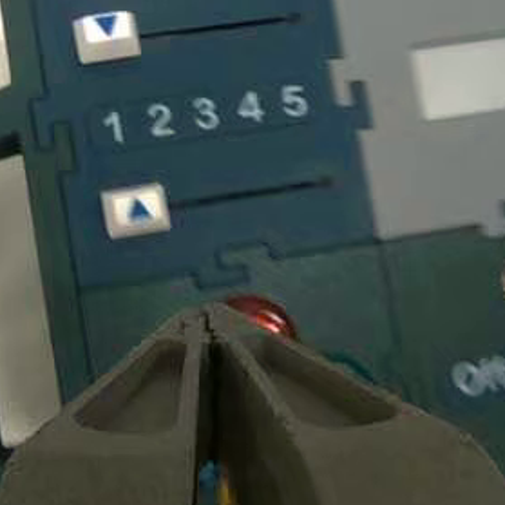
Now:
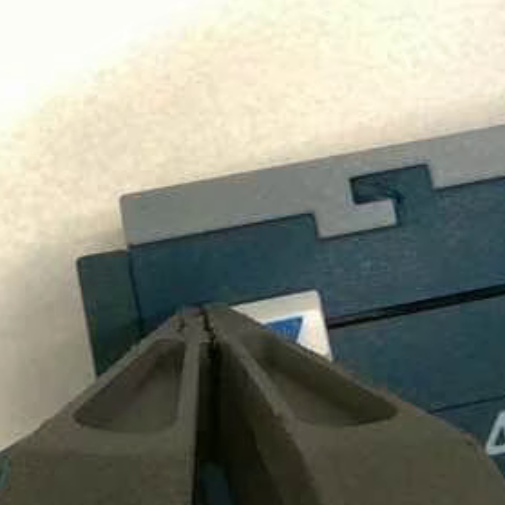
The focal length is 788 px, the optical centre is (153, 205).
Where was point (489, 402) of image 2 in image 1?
[241, 85]
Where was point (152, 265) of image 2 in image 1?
out of view
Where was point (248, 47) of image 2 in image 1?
out of view
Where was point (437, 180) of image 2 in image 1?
out of view
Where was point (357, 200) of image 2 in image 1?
out of view
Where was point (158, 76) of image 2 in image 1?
out of view
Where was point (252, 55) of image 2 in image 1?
out of view
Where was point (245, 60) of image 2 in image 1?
out of view
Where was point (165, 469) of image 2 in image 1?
on the gripper
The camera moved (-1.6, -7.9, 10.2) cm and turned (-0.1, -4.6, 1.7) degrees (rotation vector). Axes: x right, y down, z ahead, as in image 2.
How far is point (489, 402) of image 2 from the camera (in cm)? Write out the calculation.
In image 1: (241, 85)
Lens distortion: small
Corrected for the turn = (241, 85) rotated by (0.1, 4.6, -1.7) degrees = (302, 79)
Shift in y = 79 − 402 = -323 px
Pixels from centre = 79 − 205 = -126 px
Depth = (focal length × move down − pixels from centre × move ahead) / shift = (788 × (-7.9) − (-126) × 10.2) / (-323) = (-6225.2 − (-1285.2)) / (-323) = -4940 / (-323) = 15.3 cm
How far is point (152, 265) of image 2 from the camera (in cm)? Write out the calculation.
In image 1: out of view, so can't triangulate
Estimated depth ≈ 15.3 cm
